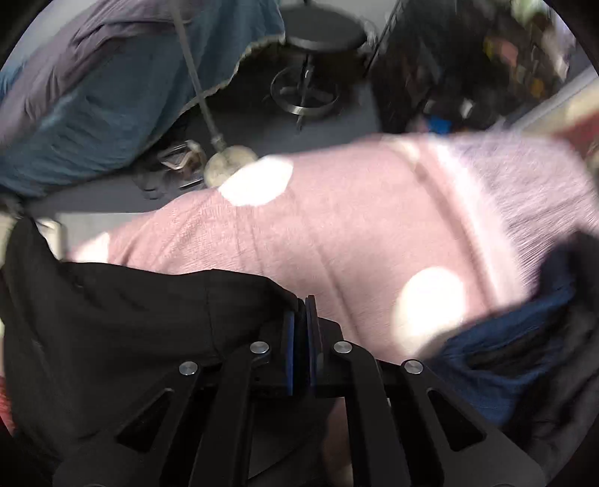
**Question:** Report the depth value at point (389, 230). I need it in inches.
**Answer:** 6.3

**Question:** Find the distance between point (475, 269) and the camera. I need it in inches.
**Answer:** 5.8

**Question:** Work out how far point (381, 171) is from the camera's viewpoint. I need it in inches.
**Answer:** 6.5

**Question:** I need to know if point (124, 257) is closer than 4 in to the camera.
**Answer:** No

**Question:** How far does the camera sit from point (406, 284) (inches)?
**Answer:** 6.1

**Question:** Point (430, 321) is less than 10 in from camera, true?
**Answer:** Yes

